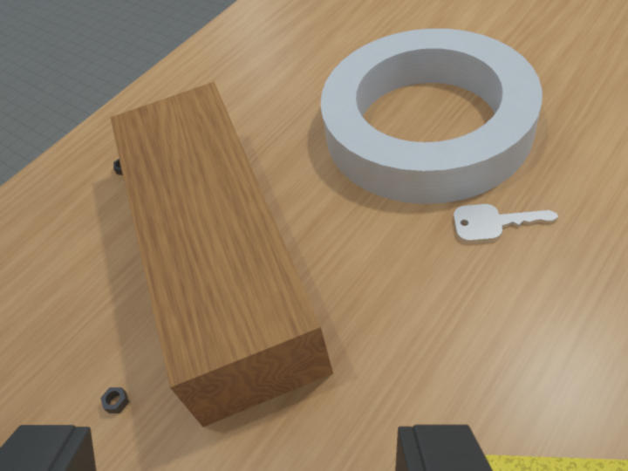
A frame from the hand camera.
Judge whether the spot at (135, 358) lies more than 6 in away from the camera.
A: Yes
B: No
A
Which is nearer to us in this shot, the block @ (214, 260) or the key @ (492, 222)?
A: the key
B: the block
B
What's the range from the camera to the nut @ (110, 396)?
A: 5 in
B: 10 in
B
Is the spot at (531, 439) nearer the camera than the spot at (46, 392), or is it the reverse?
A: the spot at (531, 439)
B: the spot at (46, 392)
A
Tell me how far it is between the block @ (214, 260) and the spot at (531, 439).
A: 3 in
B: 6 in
B
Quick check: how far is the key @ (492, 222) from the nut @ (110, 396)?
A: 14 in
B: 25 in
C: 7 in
C
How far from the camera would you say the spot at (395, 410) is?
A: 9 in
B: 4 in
A
